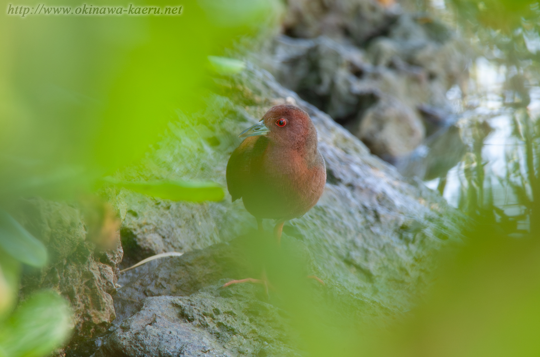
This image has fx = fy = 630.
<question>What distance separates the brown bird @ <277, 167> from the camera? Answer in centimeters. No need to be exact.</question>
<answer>Depth: 56 cm.</answer>
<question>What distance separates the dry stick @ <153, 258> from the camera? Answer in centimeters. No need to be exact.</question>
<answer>Depth: 63 cm.</answer>
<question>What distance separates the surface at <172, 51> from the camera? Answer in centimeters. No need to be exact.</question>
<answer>Depth: 23 cm.</answer>
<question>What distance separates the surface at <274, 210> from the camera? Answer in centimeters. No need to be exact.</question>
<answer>Depth: 58 cm.</answer>
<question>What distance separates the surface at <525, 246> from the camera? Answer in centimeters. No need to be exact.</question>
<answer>Depth: 24 cm.</answer>
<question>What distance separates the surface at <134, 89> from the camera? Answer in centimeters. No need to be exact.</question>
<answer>Depth: 23 cm.</answer>
